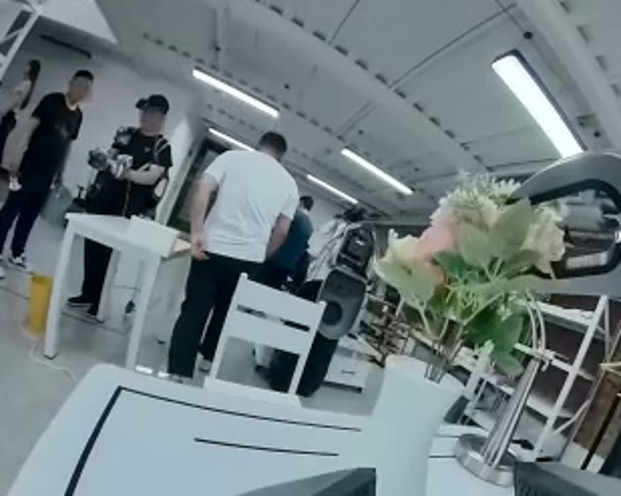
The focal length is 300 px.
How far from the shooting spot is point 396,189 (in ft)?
17.62

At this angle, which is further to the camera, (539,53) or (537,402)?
(537,402)

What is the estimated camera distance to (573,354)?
2.04 meters

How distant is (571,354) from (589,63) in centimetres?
260.0

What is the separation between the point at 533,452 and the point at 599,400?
87.6 centimetres

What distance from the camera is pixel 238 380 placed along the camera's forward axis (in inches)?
89.03

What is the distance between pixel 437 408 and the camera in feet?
0.55

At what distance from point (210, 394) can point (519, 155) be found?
351.1 centimetres

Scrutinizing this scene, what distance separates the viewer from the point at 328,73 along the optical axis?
137.37 inches

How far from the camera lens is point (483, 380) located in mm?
2627

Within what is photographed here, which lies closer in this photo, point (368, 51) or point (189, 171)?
point (368, 51)

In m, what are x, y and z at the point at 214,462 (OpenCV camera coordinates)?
(-0.124, 0.222, 0.302)

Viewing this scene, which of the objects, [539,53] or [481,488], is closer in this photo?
[481,488]

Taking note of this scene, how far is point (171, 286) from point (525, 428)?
3.49m

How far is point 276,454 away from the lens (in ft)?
1.12

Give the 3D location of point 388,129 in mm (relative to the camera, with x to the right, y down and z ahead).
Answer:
(943, -1615, 4005)

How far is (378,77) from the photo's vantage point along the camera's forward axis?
305.6 centimetres

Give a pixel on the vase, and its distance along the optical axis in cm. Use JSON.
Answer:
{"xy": [398, 448], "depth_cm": 16.8}
